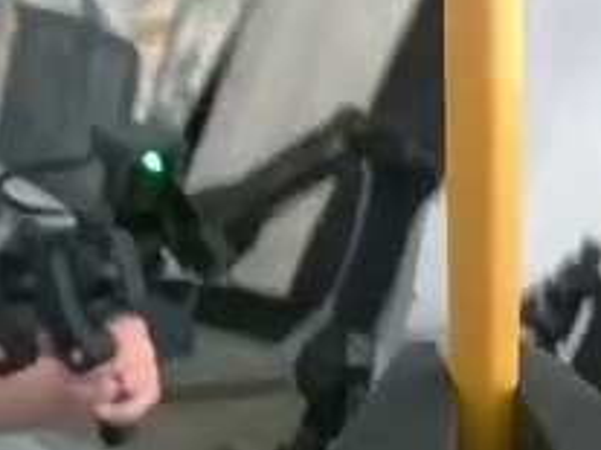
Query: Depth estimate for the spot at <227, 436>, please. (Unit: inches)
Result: 123
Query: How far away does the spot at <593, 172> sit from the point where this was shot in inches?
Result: 153
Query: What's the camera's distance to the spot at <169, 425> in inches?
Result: 120
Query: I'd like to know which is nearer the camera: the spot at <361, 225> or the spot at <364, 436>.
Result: spot at <364, 436>
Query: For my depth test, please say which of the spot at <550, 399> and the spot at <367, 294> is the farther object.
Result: spot at <367, 294>
